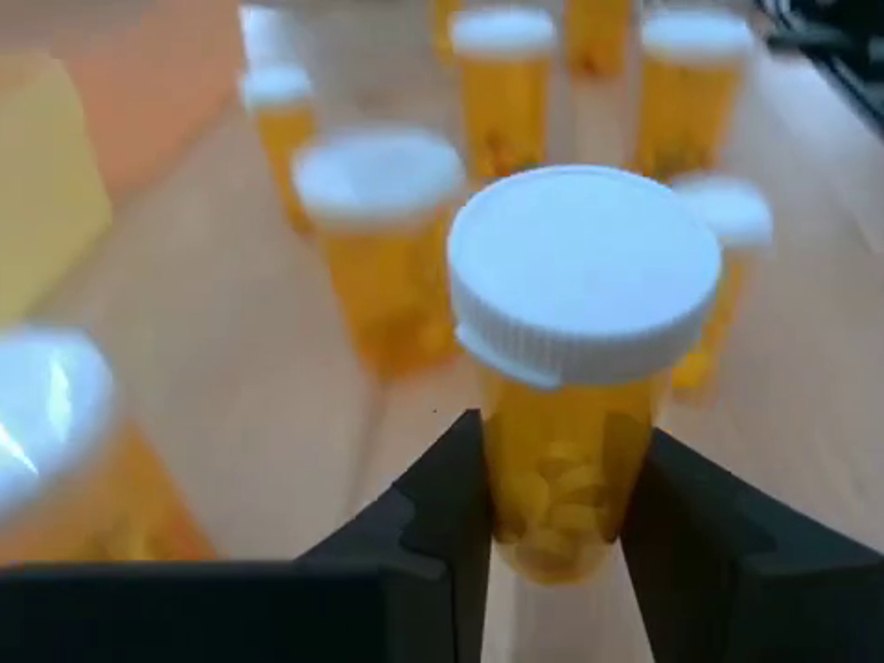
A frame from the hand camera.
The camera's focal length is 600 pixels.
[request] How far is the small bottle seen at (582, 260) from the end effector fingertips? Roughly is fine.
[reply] 6 centimeters
